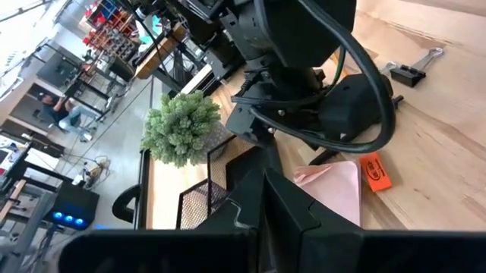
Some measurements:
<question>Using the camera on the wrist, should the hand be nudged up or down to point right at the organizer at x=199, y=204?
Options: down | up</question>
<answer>down</answer>
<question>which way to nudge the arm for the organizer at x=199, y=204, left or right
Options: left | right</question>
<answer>left</answer>
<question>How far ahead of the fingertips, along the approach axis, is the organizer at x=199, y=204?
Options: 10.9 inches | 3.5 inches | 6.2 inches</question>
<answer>6.2 inches</answer>
